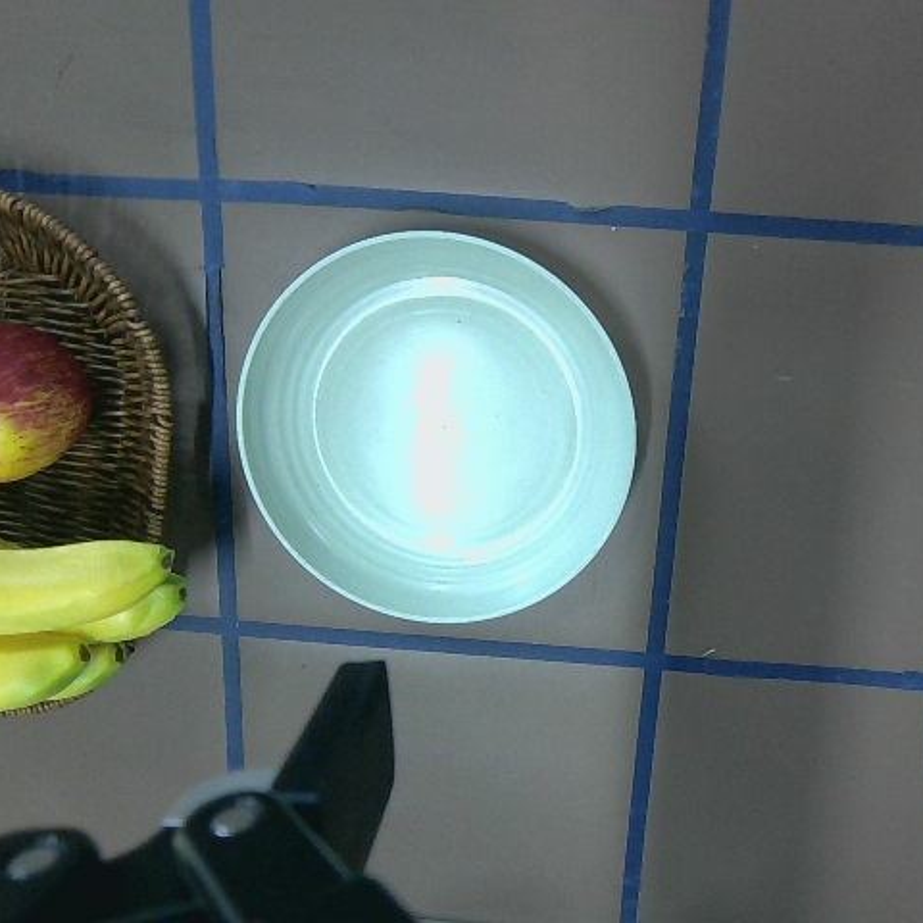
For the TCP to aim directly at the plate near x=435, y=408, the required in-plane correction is 10 centimetres to the left and 0 centimetres up.
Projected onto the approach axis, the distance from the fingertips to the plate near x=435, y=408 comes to 30 centimetres.
